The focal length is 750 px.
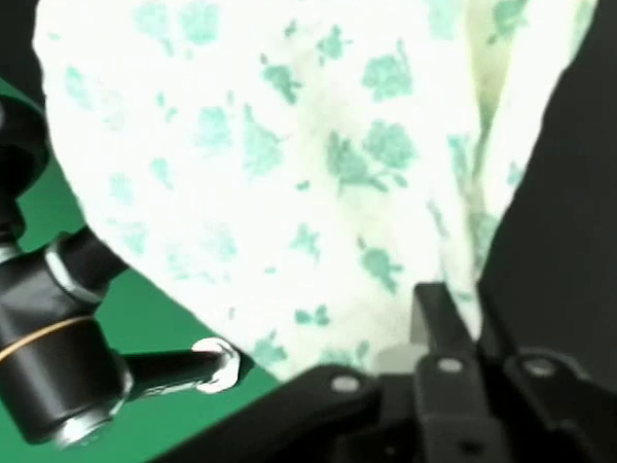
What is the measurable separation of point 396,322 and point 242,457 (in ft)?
0.249

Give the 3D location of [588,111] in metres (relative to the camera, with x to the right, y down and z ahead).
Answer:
(0.138, -0.059, 0.372)

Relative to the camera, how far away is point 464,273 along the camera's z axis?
0.157m

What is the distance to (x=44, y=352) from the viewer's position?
255 mm

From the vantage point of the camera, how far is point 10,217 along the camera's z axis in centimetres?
27.3

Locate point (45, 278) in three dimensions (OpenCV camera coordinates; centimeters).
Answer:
(-9.0, 1.6, 26.0)

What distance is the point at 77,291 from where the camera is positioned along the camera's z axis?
0.854ft

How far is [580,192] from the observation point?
395 millimetres

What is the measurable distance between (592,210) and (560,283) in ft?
0.164

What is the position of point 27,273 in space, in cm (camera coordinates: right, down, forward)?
(-9.7, 1.4, 26.0)

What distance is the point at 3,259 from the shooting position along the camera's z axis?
0.266m

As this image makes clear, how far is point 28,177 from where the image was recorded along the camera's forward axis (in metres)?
0.287

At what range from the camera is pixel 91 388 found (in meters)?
0.258

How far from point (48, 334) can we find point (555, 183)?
0.267 metres

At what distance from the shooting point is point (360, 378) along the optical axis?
0.402 ft
